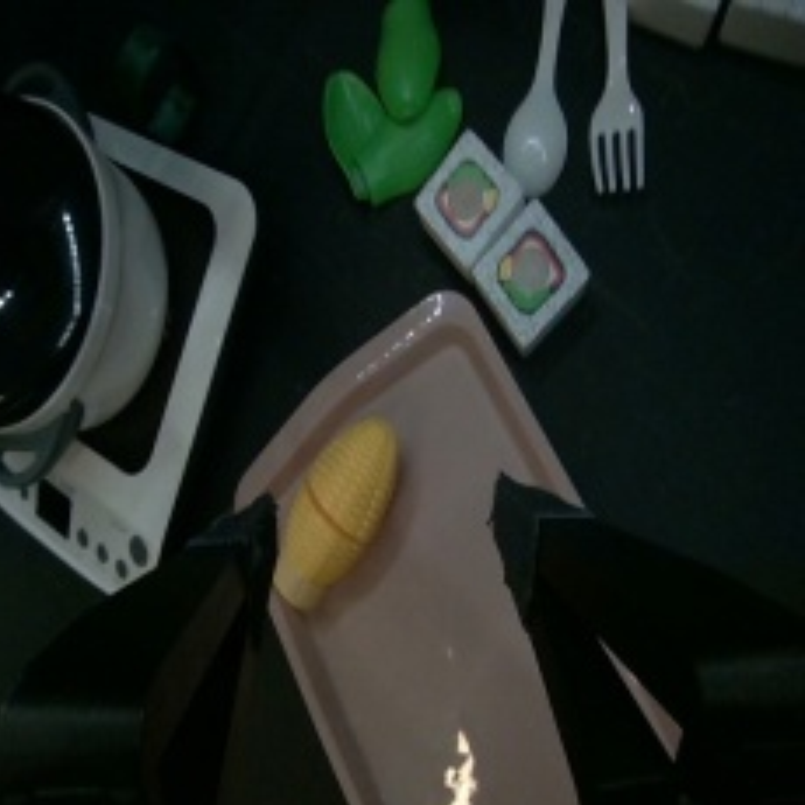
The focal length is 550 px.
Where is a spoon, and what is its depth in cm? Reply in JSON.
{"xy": [544, 106], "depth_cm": 25.9}
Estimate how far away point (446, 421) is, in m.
0.268
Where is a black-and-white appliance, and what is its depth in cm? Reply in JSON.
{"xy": [222, 260], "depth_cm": 27.5}
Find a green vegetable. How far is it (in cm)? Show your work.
Location: (397, 106)
Opposite edges: (379, 61), (439, 61)
Size in the image = 439 - 379 = 60 px
Real size ≈ 3.0 cm
Distance from the camera = focal length × real size / size in the image = 550 × 3.0 / 60 = 27.5 cm
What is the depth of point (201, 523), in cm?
30.3
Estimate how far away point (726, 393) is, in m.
0.231
